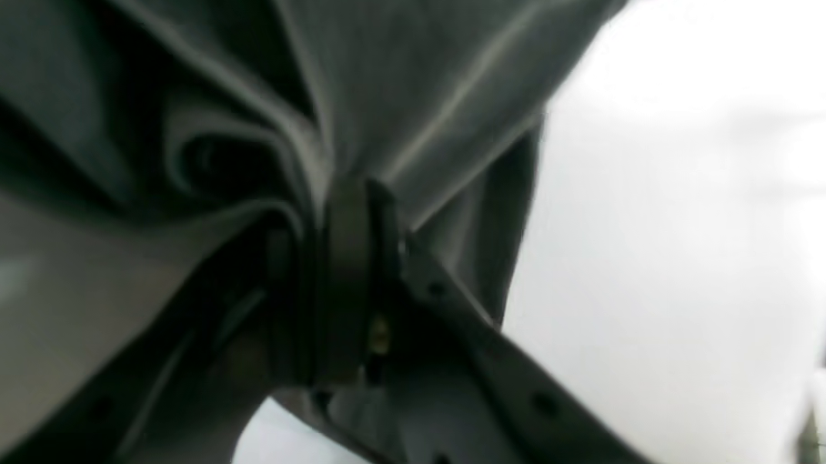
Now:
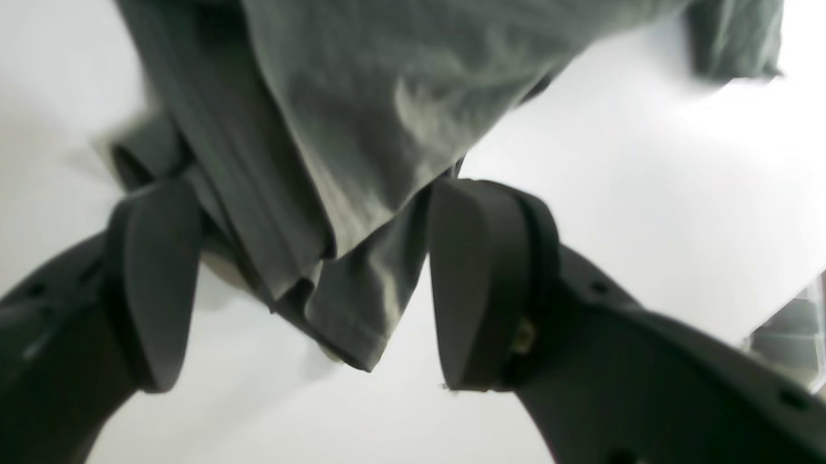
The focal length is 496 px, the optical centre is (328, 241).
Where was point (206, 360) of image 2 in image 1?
out of view
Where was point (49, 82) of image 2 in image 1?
out of view
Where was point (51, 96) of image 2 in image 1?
out of view
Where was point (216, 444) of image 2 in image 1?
out of view
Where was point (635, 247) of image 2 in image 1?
out of view
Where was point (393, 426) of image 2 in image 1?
out of view
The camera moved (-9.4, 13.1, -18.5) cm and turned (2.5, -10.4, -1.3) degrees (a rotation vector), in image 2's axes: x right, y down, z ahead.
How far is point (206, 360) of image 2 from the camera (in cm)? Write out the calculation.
Same point in image 1: out of view, so can't triangulate
Depth ≈ 22.3 cm
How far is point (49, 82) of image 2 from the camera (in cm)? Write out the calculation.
Same point in image 1: out of view, so can't triangulate
Depth ≈ 20.1 cm
